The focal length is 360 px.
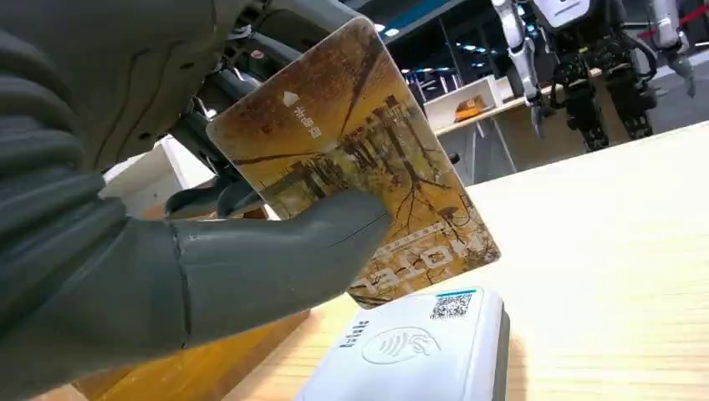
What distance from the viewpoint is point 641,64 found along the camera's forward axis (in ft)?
5.113

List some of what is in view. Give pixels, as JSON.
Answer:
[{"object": "card", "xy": [359, 159]}, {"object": "sensor", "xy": [419, 352]}]
